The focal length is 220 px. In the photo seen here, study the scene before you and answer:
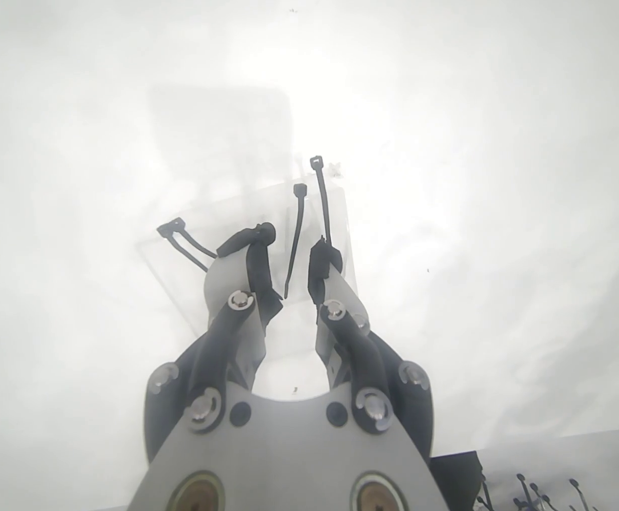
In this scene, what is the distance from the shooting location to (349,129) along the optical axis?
0.406 feet

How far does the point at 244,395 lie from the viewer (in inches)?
2.48

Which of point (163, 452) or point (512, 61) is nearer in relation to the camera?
point (163, 452)

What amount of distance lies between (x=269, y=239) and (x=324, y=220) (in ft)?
0.131

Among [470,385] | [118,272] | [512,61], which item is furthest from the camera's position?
[470,385]

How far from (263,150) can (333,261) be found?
7.3 centimetres

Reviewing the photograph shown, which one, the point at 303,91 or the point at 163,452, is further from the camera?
the point at 303,91

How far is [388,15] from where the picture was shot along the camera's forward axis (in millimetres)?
104

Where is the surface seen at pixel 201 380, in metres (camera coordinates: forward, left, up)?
(0.063, 0.032, -0.036)

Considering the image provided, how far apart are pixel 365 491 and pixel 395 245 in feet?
0.448

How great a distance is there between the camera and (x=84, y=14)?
8.7 centimetres

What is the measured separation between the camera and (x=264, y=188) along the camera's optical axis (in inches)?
5.16

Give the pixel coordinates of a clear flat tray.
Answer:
(224, 217)

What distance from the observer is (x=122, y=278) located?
0.144 m

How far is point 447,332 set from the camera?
21.4 cm

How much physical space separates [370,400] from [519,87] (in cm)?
17.3

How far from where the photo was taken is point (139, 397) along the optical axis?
0.198 m

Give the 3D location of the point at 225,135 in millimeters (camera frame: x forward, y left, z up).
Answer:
(116, 45, 64)
